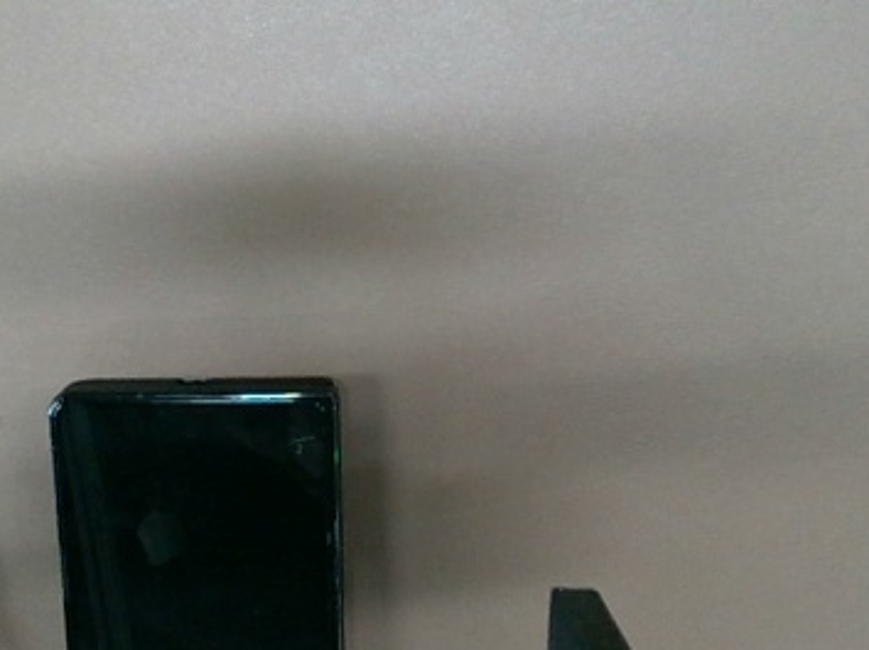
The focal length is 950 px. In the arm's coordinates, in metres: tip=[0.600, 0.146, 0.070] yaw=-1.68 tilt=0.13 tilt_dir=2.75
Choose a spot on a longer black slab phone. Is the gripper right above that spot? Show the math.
Longer black slab phone: at (195, 484)
Spot straight below the gripper: (299, 447)
Offset right in the picture ≈ -0.025 m
Offset up in the picture ≈ -0.009 m
Picture right, in the arm's axes = (cos(yaw), sin(yaw)) = (cos(-1.68), sin(-1.68)) = (-0.109, -0.994)
Picture up, in the arm's axes = (-sin(yaw), cos(yaw)) = (0.994, -0.109)
Move = offset right × picture right + offset up × picture up = -0.025 × (-0.109, -0.994) + (-0.009) × (0.994, -0.109) = (-0.006, 0.026) m
Target = tip + move = (0.600, 0.146) + (-0.006, 0.026) = (0.594, 0.172) m
Distance to move = √((-0.006)² + 0.026²) = 0.027 m
Lined up (within 0.02 m)? 0.027 ≥ 0.02, so no
